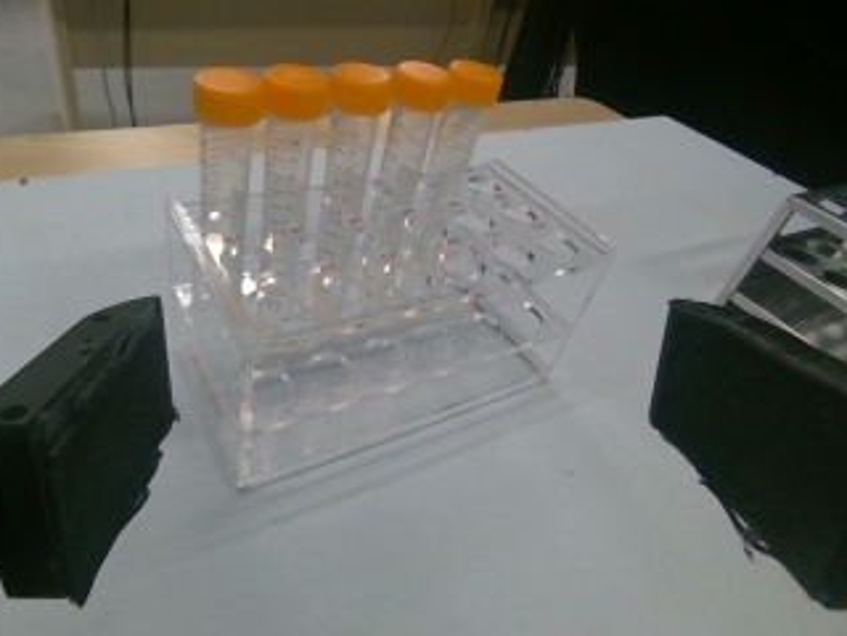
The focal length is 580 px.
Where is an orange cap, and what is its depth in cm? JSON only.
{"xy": [226, 86], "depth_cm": 16.7}
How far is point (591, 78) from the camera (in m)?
1.43
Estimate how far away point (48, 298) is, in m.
0.26
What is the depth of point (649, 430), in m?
0.26
